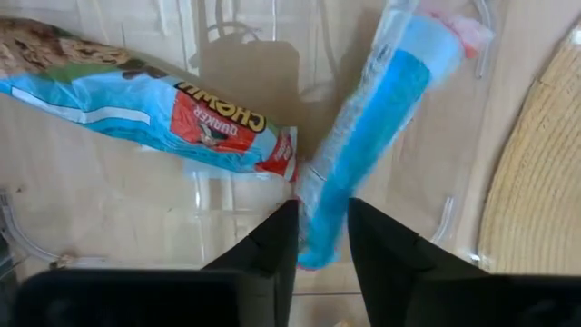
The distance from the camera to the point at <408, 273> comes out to 61 millimetres.
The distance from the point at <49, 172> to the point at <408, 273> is 158 millimetres.
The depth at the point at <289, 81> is 136 millimetres.
